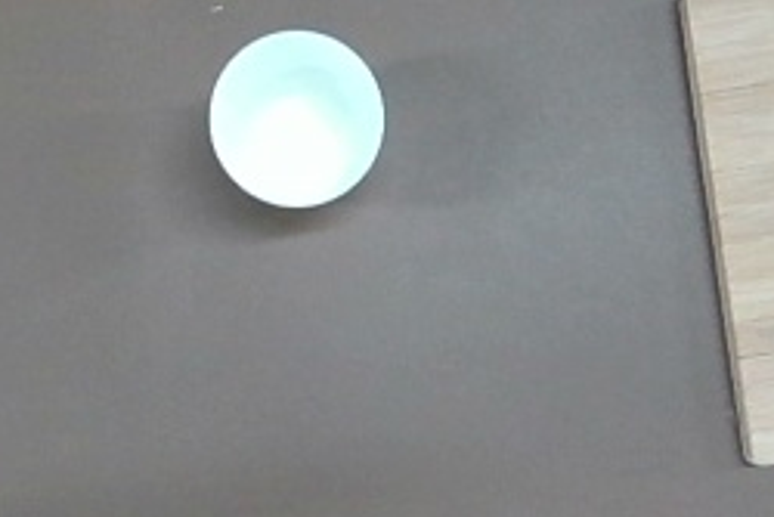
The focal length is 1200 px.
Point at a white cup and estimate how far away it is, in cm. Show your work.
Pixel: (295, 106)
Edges: (297, 32), (297, 205)
Apparent span = 205 - 32 = 173 px
True span ~ 7.6 cm
Distance = focal length * true span / apparent span = 1200 * 7.6 / 173 = 52.7 cm
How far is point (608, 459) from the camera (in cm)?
61.2
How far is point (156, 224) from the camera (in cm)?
60.8
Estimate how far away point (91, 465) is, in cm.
61.6
